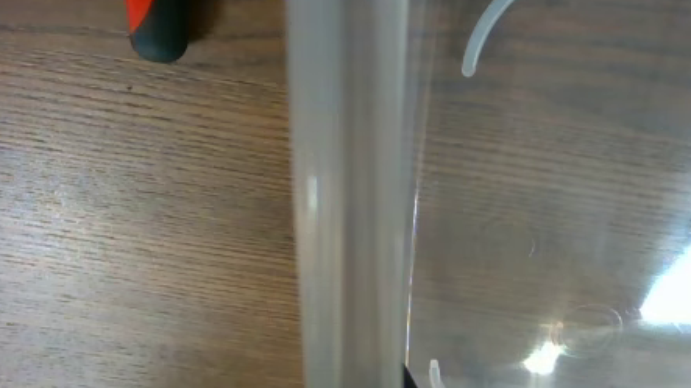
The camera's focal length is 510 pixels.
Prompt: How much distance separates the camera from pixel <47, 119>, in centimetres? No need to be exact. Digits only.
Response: 14

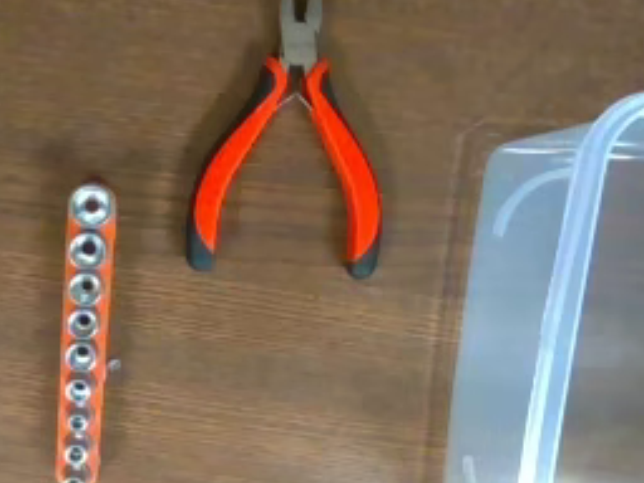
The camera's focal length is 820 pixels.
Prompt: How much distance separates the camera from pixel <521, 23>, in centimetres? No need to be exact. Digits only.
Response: 34

